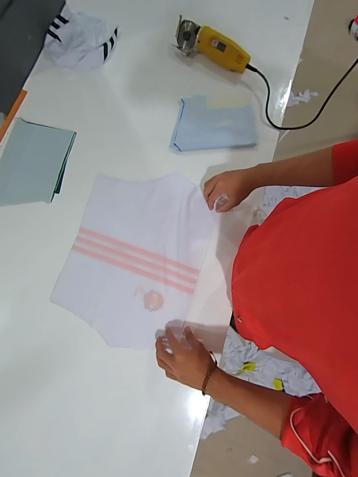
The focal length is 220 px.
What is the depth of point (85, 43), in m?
0.67
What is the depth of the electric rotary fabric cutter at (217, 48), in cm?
65.4
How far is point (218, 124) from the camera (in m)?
0.63
